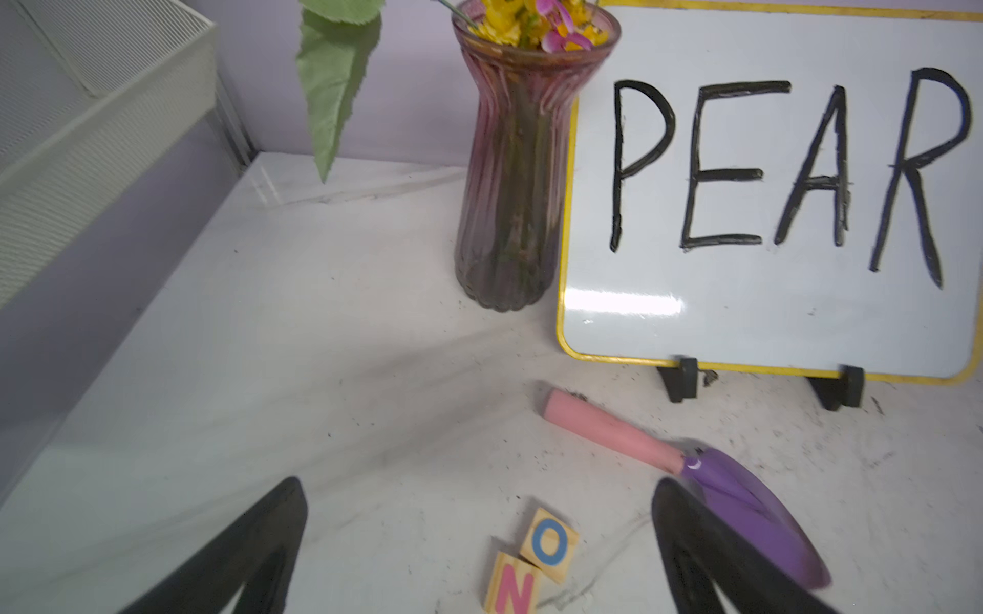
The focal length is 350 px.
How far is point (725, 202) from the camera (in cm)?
28.8
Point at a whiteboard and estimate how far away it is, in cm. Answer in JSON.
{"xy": [790, 305], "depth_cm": 28.8}
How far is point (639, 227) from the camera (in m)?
0.292
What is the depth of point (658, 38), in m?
0.287
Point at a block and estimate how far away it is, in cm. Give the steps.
Pixel: (551, 540)
Edges: (526, 536), (573, 555)
Size in pixels = sqrt((573 - 526)^2 + (555 - 536)^2) = 51 px
Physical size ≈ 3.2 cm
Distance = focal length * physical size / size in pixels = 350 * 3.2 / 51 = 22.0 cm
